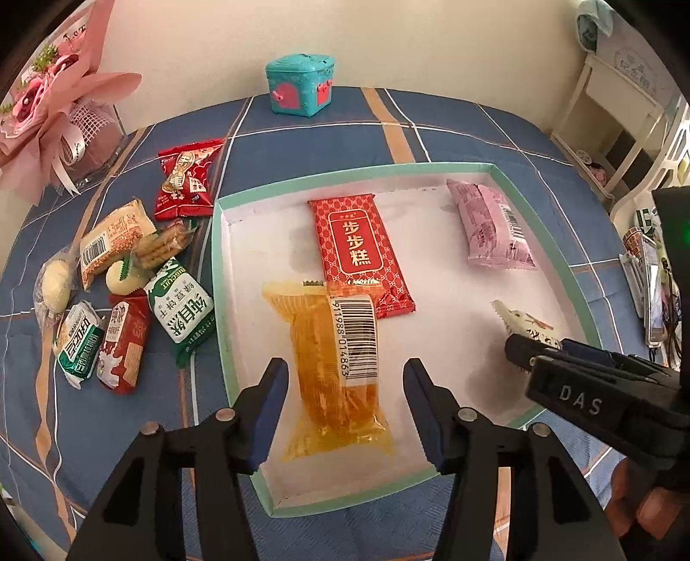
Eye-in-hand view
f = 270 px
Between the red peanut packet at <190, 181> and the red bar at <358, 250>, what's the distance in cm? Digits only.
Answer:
16.9
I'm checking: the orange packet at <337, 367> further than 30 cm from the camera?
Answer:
nope
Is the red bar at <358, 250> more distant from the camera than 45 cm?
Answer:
nope
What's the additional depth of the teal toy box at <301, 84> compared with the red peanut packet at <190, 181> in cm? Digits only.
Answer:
5.8
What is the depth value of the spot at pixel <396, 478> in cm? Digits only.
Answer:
13.2
